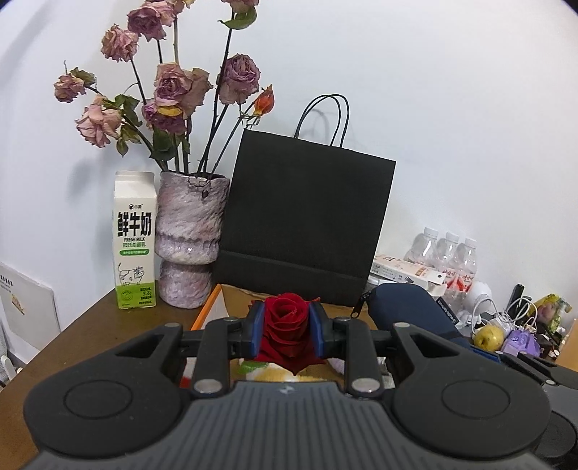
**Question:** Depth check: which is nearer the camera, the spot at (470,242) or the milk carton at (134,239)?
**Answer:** The milk carton at (134,239)

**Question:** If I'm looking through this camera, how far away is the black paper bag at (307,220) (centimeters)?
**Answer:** 42.3 centimeters

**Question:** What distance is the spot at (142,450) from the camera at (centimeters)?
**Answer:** 3.4 centimeters

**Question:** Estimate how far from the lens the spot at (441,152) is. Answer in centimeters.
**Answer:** 49.6 centimeters

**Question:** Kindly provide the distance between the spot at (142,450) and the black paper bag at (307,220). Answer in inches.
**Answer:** 15.7 inches

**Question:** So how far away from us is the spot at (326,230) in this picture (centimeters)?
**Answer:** 42.4 centimeters

